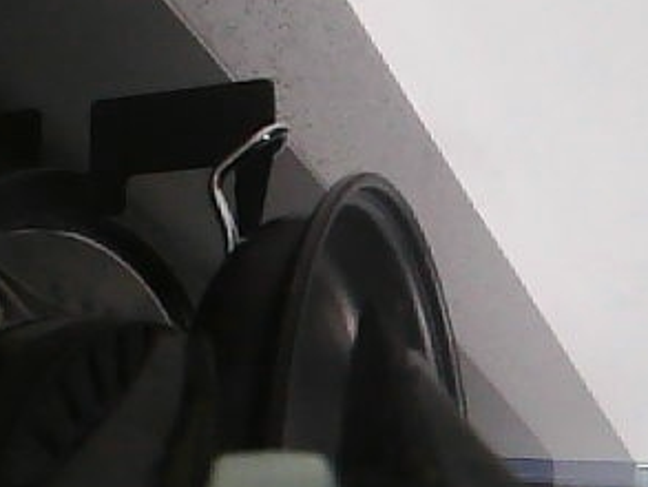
What's the depth of pixel [467, 313] in this frame?
1) 108.5 centimetres 2) 38.9 centimetres 3) 65.0 centimetres 4) 181.2 centimetres
Answer:
3
So how far away from us is pixel [317, 156] in this picture?
1) 133.8 centimetres 2) 77.5 centimetres 3) 44.9 centimetres
Answer:
3
Given pixel [124, 40] and pixel [184, 116], return the one closer to the camera.
1) pixel [124, 40] 2) pixel [184, 116]
Answer:
2
pixel [458, 452] vs pixel [18, 339], which is further away
1) pixel [458, 452] 2) pixel [18, 339]
Answer:
2
Would you say pixel [262, 408] lies more than 30 centimetres from where the camera is?
1) Yes 2) No
Answer:
2
